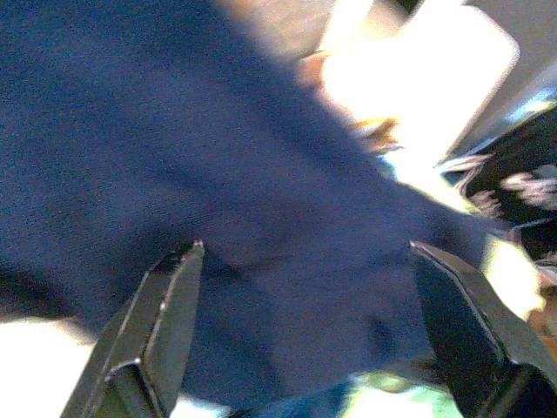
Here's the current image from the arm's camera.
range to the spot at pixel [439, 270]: 0.092 m
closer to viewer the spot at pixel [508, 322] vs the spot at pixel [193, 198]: the spot at pixel [508, 322]
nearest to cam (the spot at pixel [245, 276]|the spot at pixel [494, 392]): the spot at pixel [494, 392]
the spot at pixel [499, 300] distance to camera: 0.079 m
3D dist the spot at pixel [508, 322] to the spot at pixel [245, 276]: 0.075 m
